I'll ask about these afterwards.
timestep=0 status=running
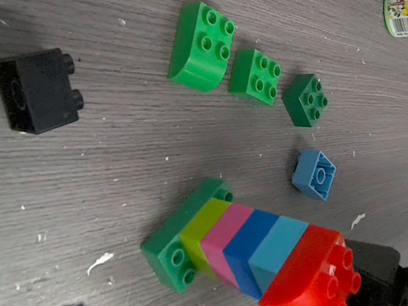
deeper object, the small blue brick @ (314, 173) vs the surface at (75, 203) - the small blue brick @ (314, 173)
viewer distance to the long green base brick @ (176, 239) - 253 millimetres
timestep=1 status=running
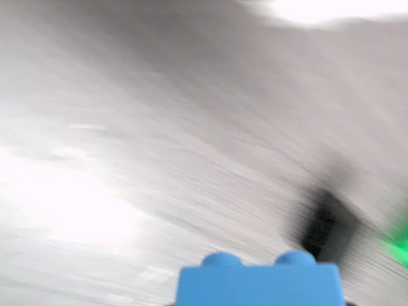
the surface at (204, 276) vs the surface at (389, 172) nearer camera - the surface at (204, 276)
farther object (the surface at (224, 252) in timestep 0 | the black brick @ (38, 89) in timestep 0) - the surface at (224, 252) in timestep 0
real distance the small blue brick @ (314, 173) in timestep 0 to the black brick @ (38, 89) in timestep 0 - 240 millimetres
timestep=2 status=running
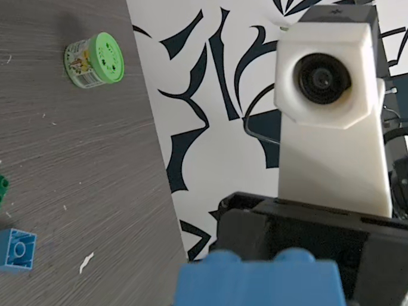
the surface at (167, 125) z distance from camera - 870 millimetres
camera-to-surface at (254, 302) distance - 73 millimetres
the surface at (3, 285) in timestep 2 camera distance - 433 millimetres
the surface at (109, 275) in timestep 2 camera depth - 593 millimetres
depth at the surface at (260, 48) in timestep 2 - 791 millimetres
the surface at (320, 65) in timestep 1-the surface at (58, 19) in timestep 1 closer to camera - the surface at (58, 19) in timestep 1
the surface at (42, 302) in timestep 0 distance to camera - 222 millimetres
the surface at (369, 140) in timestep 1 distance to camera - 220 millimetres
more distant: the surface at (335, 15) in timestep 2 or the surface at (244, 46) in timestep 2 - the surface at (244, 46) in timestep 2
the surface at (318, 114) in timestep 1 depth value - 193 millimetres
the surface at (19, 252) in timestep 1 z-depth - 163 millimetres
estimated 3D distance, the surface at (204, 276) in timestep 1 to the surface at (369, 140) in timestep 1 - 174 millimetres
